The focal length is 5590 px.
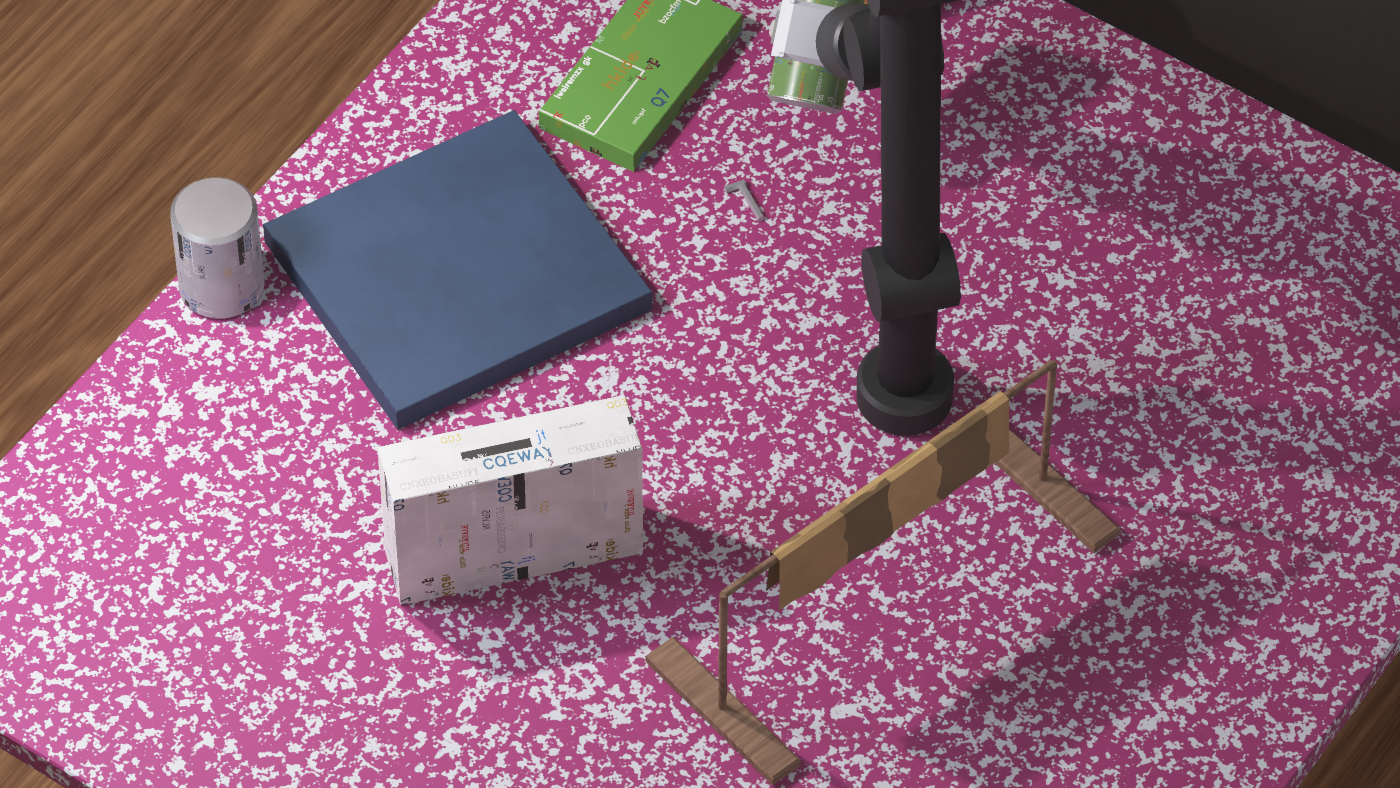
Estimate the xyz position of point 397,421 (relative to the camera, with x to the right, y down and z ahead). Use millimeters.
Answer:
(-257, 23, 4744)

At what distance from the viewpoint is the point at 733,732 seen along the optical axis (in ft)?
14.948

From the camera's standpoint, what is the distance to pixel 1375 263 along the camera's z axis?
4.866 m

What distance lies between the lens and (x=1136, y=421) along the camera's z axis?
187.49 inches

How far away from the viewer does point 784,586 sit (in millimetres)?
4494

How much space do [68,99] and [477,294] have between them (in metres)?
1.317

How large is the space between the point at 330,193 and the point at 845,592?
0.601 meters

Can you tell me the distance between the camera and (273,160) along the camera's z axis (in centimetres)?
596.0

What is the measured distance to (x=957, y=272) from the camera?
15.142 ft

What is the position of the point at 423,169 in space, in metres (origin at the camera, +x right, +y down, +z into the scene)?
(-0.242, -0.196, 4.892)

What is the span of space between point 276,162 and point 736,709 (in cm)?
155.4

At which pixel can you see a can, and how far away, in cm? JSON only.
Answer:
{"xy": [217, 247], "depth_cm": 474.2}

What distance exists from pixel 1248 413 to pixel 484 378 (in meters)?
0.652

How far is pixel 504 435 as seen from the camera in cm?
456.6

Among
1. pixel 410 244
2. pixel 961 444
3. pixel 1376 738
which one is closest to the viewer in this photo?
pixel 961 444

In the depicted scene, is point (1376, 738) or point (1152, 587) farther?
point (1376, 738)

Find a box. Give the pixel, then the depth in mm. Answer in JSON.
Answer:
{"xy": [512, 499], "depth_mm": 4568}

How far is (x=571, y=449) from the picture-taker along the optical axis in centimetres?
455.8

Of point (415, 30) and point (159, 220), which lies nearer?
point (415, 30)
